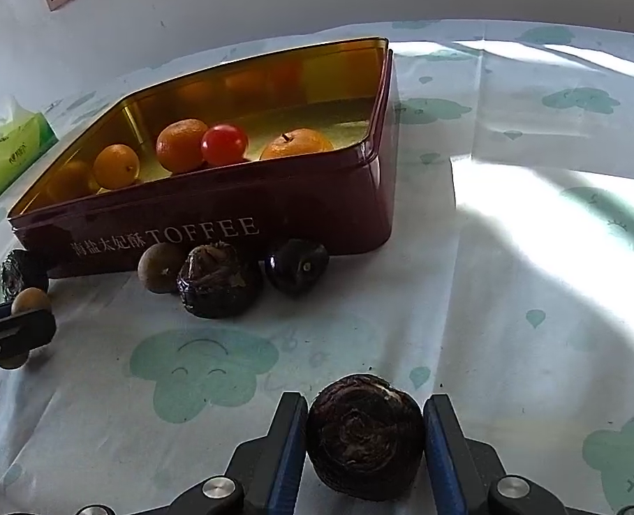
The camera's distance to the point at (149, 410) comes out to 15.5 cm.
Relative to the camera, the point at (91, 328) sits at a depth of 20.0 cm.
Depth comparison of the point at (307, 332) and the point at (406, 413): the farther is the point at (307, 332).
